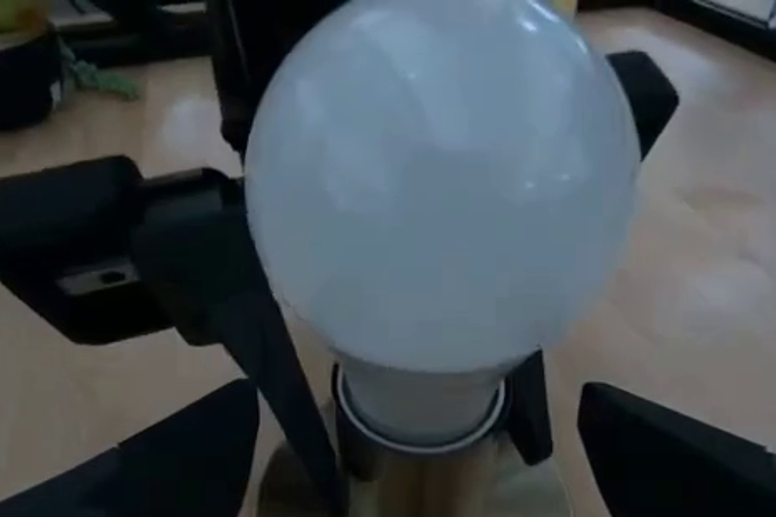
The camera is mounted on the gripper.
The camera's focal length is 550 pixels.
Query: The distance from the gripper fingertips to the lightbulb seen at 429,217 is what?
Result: 5.1 cm
